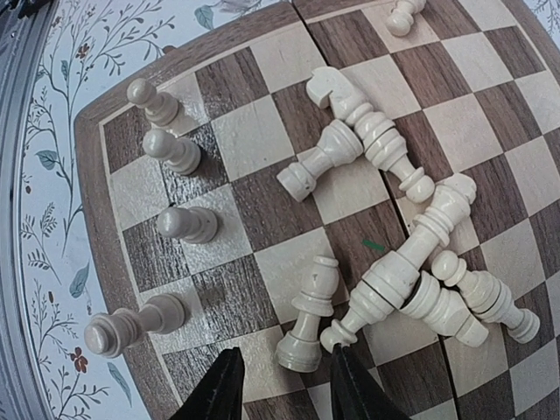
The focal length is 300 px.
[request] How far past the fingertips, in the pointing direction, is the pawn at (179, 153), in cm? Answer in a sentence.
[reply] Along the gripper's pointing direction, the pawn at (179, 153) lies ahead of the fingertips by 5.0 cm.
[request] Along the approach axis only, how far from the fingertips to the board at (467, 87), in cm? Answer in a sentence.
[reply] Projected onto the approach axis, the distance from the fingertips to the board at (467, 87) comes to 6.0 cm.
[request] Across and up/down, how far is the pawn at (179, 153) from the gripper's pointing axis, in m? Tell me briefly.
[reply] Go 0.042 m to the left and 0.058 m up.
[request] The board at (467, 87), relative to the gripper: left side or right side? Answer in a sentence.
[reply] To bring the tool in line with the board at (467, 87), nudge it right.
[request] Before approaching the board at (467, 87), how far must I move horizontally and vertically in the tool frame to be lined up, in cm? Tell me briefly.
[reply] You'd move 8.4 cm to the right and 9.0 cm up.
